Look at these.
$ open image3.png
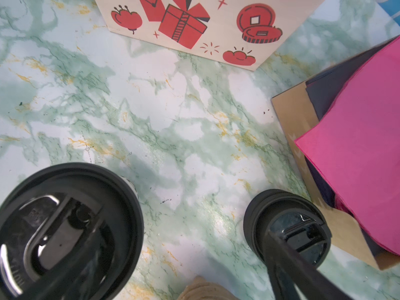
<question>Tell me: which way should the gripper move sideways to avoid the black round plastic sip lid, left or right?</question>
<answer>right</answer>
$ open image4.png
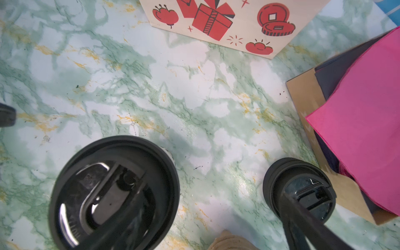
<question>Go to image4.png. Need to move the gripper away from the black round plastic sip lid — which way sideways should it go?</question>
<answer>right</answer>
